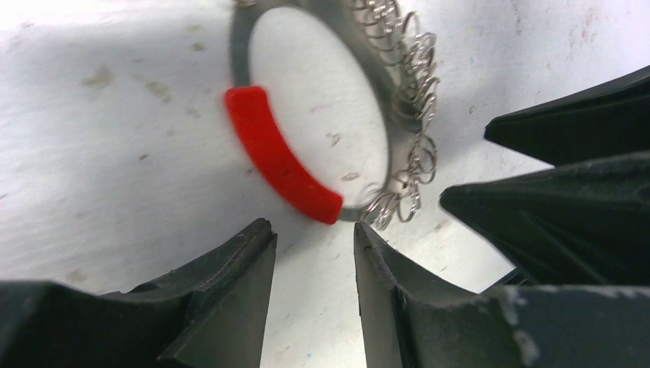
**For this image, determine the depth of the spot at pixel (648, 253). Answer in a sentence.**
The z-distance from the camera to the spot at pixel (648, 253) is 4.2 in.

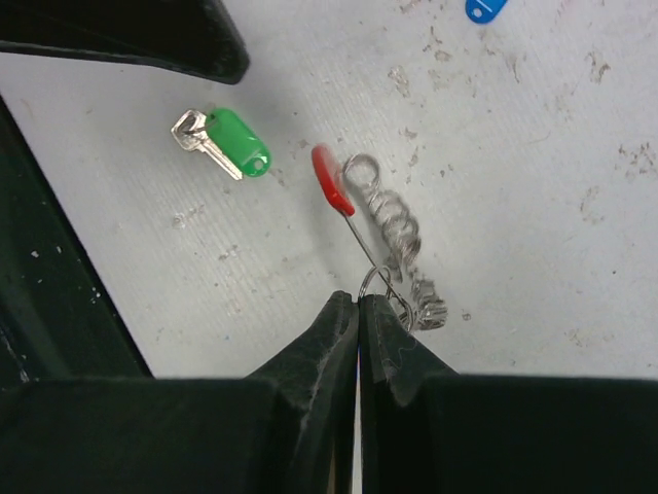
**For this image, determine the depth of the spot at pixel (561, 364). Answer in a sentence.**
The z-distance from the camera to the spot at pixel (561, 364) is 11.1 in.

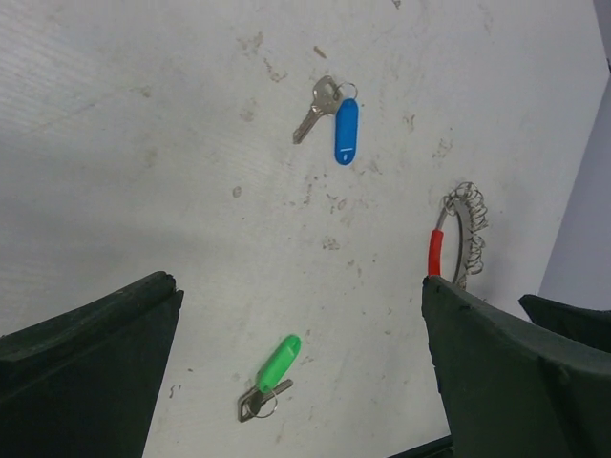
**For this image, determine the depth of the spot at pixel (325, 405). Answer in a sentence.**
The z-distance from the camera to the spot at pixel (325, 405) is 14.8 in.

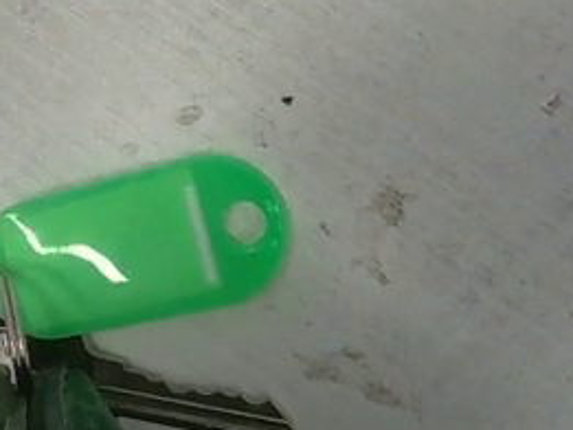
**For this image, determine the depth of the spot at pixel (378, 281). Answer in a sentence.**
The z-distance from the camera to the spot at pixel (378, 281) is 5.5 in.

